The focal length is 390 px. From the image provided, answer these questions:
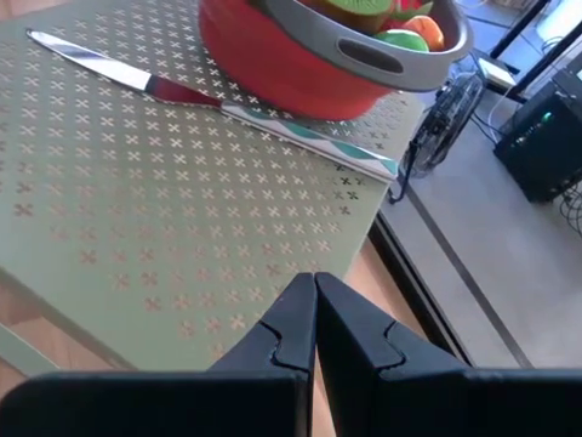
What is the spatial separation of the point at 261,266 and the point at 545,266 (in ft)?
8.095

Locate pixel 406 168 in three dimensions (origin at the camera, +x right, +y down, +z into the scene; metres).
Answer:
(0.545, -0.237, 1.865)

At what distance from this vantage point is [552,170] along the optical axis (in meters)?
2.437

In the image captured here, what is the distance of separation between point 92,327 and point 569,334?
2366mm

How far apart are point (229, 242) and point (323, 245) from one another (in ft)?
0.169

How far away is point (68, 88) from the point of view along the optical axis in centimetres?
19.9

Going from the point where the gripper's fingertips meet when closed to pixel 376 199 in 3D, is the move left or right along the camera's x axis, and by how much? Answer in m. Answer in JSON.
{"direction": "right", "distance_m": 0.045}

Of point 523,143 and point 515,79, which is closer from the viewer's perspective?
point 523,143

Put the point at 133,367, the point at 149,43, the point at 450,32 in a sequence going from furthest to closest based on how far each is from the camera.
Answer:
the point at 450,32, the point at 149,43, the point at 133,367

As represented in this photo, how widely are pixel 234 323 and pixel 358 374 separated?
0.105 metres

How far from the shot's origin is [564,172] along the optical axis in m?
2.391

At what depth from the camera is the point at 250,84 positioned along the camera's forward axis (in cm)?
23.9

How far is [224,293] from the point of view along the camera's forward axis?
0.559 feet

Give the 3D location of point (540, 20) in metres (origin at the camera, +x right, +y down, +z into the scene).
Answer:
(2.212, -1.763, 3.506)

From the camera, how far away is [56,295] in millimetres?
140

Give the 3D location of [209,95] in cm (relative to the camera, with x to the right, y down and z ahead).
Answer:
(-5.1, -7.6, 24.2)

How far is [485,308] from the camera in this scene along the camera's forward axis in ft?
5.855

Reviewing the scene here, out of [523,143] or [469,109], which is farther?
[523,143]

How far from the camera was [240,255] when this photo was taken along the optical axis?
0.605ft

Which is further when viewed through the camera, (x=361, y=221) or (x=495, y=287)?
(x=495, y=287)

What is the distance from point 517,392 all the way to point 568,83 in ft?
10.015

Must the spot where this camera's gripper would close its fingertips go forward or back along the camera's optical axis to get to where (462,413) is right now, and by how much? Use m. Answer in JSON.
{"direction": "back", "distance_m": 0.073}

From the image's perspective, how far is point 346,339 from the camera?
7.3 cm

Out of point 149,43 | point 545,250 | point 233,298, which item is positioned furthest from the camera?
point 545,250

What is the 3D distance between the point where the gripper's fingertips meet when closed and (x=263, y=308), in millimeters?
70

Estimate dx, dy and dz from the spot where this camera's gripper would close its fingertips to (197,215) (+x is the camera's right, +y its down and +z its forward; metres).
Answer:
(-0.053, -0.020, 0.078)

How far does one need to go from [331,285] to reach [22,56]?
20.7 centimetres
